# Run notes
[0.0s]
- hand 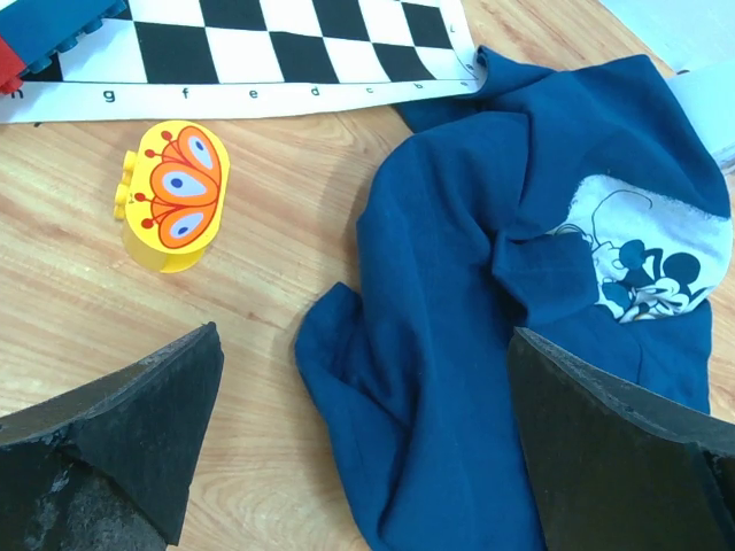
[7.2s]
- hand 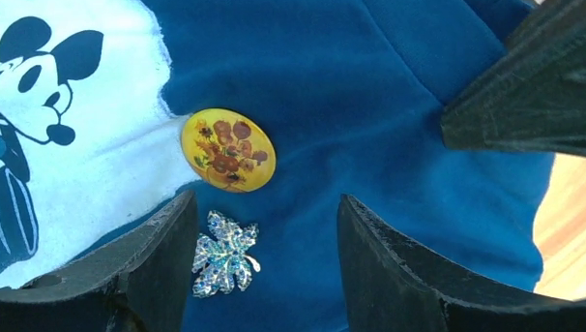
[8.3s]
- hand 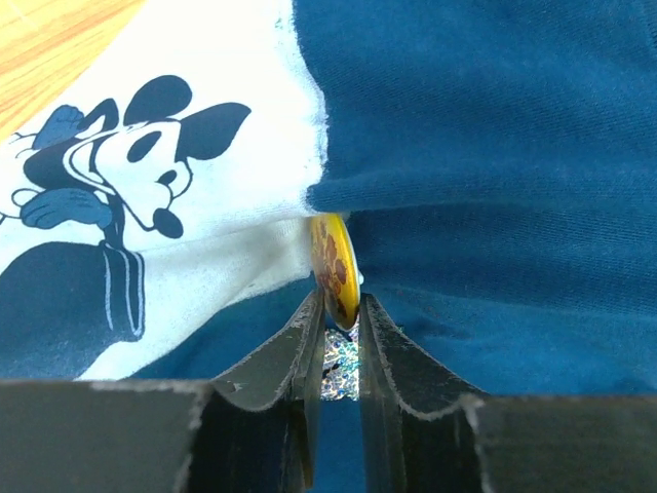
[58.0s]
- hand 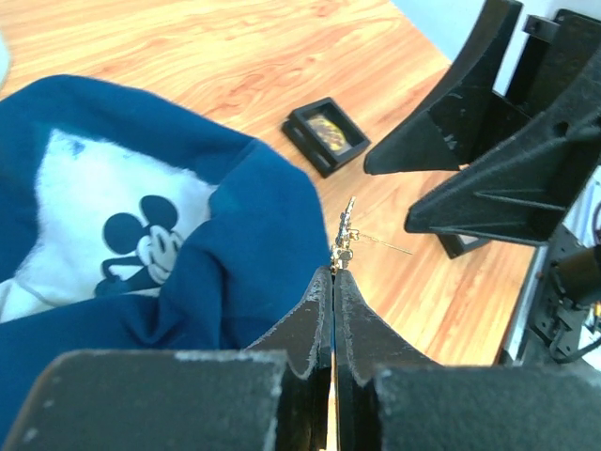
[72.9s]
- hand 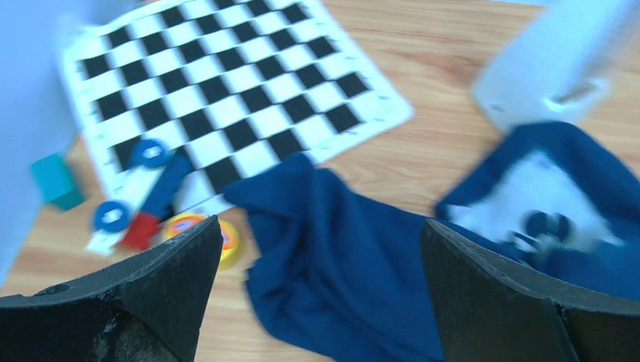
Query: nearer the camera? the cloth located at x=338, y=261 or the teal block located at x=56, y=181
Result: cloth
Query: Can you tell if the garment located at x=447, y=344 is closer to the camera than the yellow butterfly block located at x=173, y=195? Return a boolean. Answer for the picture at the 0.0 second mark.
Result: False
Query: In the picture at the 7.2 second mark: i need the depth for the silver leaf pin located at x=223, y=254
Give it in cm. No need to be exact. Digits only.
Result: 20
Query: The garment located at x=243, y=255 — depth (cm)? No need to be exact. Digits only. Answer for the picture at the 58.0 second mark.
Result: 21
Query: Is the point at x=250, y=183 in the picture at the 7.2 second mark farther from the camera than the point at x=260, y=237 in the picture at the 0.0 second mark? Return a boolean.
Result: False
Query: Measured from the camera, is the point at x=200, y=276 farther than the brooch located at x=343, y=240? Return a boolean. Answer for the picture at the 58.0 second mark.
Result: True
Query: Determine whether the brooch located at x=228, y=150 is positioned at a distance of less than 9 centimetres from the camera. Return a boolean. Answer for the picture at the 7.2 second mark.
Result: False
